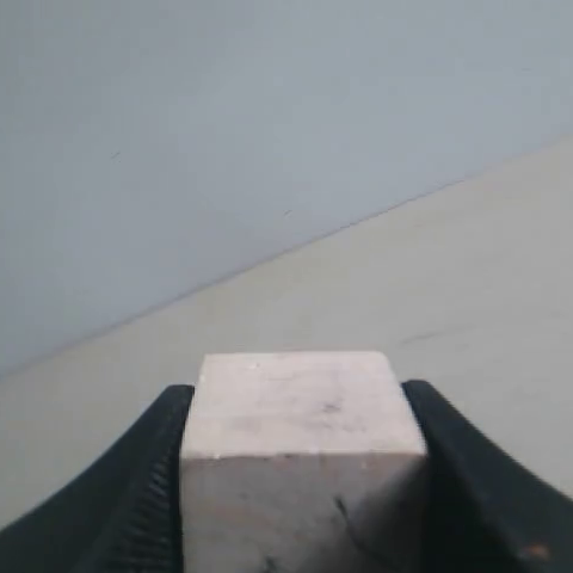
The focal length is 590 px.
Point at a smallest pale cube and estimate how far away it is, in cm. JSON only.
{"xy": [305, 447], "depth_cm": 9.1}
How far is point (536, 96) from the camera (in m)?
0.455
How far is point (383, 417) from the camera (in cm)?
10.0
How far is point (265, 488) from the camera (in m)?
0.091
